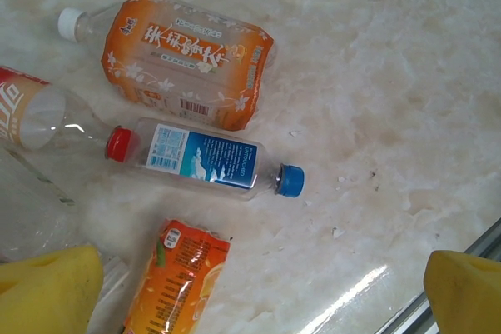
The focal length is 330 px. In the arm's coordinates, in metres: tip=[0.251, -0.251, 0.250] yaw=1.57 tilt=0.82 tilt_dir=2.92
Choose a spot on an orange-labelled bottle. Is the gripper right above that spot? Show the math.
Orange-labelled bottle: pixel (187, 60)
Going straight down, the gripper lands at: (211, 262)
Offset right in the picture ≈ -0.033 m
Offset up in the picture ≈ 0.166 m
Picture right, in the arm's axes = (cos(yaw), sin(yaw)) = (cos(1.57), sin(1.57)) = (0.001, 1.000)
Picture up, in the arm's axes = (-sin(yaw), cos(yaw)) = (-1.000, 0.001)
Move = offset right × picture right + offset up × picture up = -0.033 × (0.001, 1.000) + 0.166 × (-1.000, 0.001) = (-0.166, -0.033) m
New position = tip + move = (0.251, -0.251) + (-0.166, -0.033) = (0.085, -0.284) m
Length of the move = √((-0.166)² + (-0.033)²) = 0.169 m
Lined up (within 0.02 m)? 0.169 ≥ 0.02, so no
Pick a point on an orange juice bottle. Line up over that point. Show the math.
Orange juice bottle: pixel (176, 285)
Going straight down, the gripper lands at: (211, 262)
Offset right in the picture ≈ -0.026 m
Offset up in the picture ≈ -0.017 m
Picture right, in the arm's axes = (cos(yaw), sin(yaw)) = (cos(1.57), sin(1.57)) = (0.001, 1.000)
Picture up, in the arm's axes = (-sin(yaw), cos(yaw)) = (-1.000, 0.001)
Move = offset right × picture right + offset up × picture up = -0.026 × (0.001, 1.000) + (-0.017) × (-1.000, 0.001) = (0.017, -0.026) m
New position = tip + move = (0.251, -0.251) + (0.017, -0.026) = (0.268, -0.277) m
Length of the move = √(0.017² + (-0.026)²) = 0.031 m
Lined up before the move (within 0.02 m)? 0.031 ≥ 0.02, so no
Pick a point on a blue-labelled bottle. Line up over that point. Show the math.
Blue-labelled bottle: pixel (204, 160)
Going straight down, the gripper lands at: (211, 262)
Offset right in the picture ≈ -0.011 m
Offset up in the picture ≈ 0.083 m
Picture right, in the arm's axes = (cos(yaw), sin(yaw)) = (cos(1.57), sin(1.57)) = (0.001, 1.000)
Picture up, in the arm's axes = (-sin(yaw), cos(yaw)) = (-1.000, 0.001)
Move = offset right × picture right + offset up × picture up = -0.011 × (0.001, 1.000) + 0.083 × (-1.000, 0.001) = (-0.083, -0.011) m
New position = tip + move = (0.251, -0.251) + (-0.083, -0.011) = (0.168, -0.262) m
Length of the move = √((-0.083)² + (-0.011)²) = 0.084 m
Lined up before the move (within 0.02 m)? 0.084 ≥ 0.02, so no
